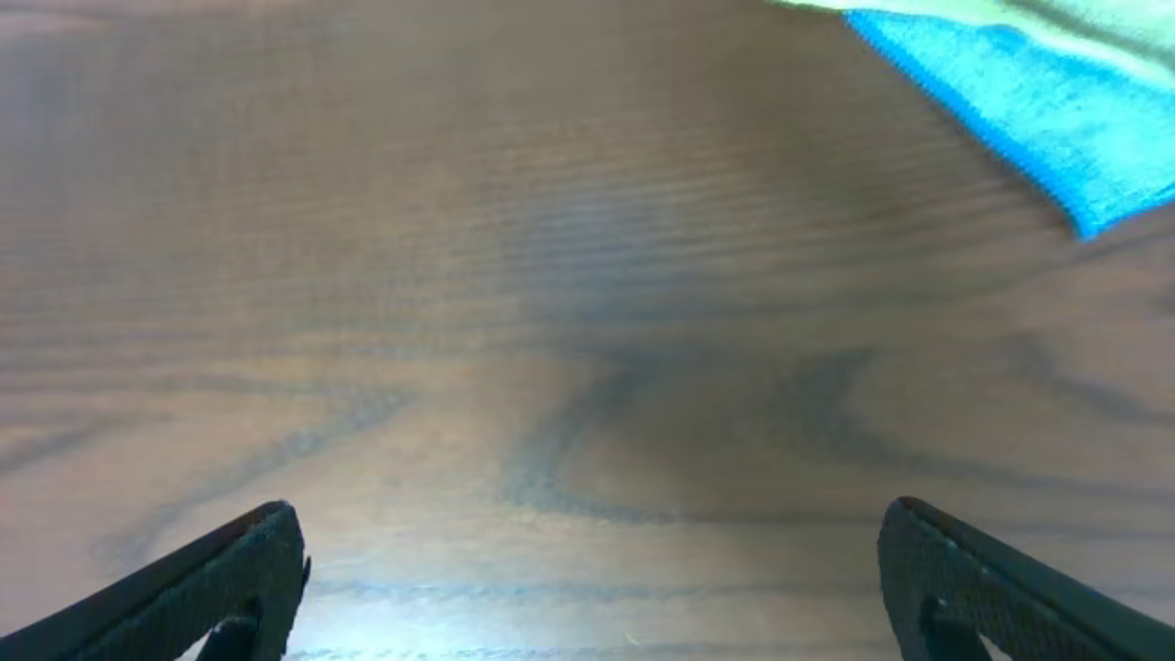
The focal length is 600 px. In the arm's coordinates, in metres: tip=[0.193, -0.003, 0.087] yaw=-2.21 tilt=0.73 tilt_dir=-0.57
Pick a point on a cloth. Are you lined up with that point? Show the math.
Cloth: at (1062, 112)
Going straight down, the gripper lands at: (603, 529)
Gap right in the image ≈ 0.167 m
Gap up in the image ≈ 0.145 m
Image right, in the arm's axes = (cos(yaw), sin(yaw)) = (cos(-2.21), sin(-2.21)) = (-0.597, -0.803)
Image up, in the arm's axes = (-sin(yaw), cos(yaw)) = (0.803, -0.597)
Move = gap right · image right + gap up · image up = 0.167 · (-0.597, -0.803) + 0.145 · (0.803, -0.597) = (0.017, -0.221) m
New position = tip + move = (0.193, -0.003) + (0.017, -0.221) = (0.210, -0.224) m
Length of the move = √(0.017² + (-0.221)²) = 0.222 m
Lined up (within 0.02 m)? 0.222 ≥ 0.02, so no
